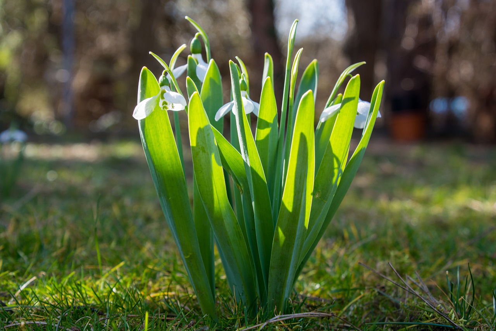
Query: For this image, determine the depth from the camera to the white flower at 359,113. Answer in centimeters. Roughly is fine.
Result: The image puts the white flower at 359,113 at a depth of 33 cm.
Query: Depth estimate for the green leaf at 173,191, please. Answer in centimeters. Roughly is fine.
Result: The image puts the green leaf at 173,191 at a depth of 32 cm.
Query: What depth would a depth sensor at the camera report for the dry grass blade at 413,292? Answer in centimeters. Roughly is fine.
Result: From the viewpoint of this photo, the dry grass blade at 413,292 is 34 cm away.
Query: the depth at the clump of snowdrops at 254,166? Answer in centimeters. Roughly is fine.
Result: The estimated depth of the clump of snowdrops at 254,166 from the camera is 32 cm.
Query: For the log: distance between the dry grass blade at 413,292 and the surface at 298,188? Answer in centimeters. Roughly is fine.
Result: As the crow flies, the dry grass blade at 413,292 to the surface at 298,188 is 11 cm.
